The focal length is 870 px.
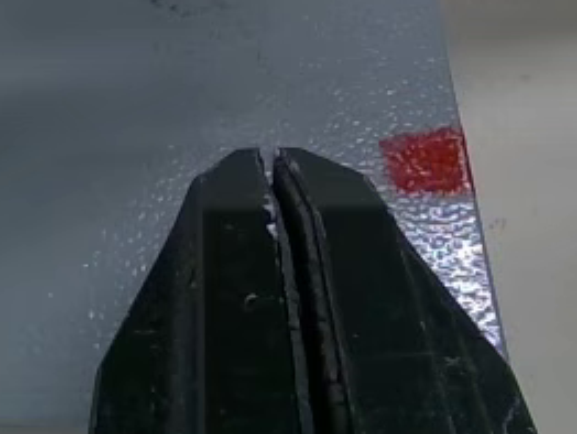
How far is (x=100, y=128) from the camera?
4.22 inches

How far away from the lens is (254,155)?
0.10 meters

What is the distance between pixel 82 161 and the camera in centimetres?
10.5

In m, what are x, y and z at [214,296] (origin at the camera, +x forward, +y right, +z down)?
(0.072, -0.006, 0.006)

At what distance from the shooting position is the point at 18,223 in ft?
0.33

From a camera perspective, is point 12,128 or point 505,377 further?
point 12,128

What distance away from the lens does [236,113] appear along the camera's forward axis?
11.1cm

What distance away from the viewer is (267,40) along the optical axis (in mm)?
117

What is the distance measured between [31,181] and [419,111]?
50mm

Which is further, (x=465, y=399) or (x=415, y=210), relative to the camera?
(x=415, y=210)

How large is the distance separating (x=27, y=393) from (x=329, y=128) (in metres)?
0.05

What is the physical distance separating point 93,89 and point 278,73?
0.03m

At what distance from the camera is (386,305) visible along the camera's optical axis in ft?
0.23

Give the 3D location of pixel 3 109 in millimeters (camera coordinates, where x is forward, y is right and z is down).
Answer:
(106, -36, -14)

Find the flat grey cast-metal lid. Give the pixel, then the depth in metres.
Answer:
(139, 111), 0.109 metres

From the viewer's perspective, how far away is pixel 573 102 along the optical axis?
195mm

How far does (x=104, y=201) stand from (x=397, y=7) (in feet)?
0.17
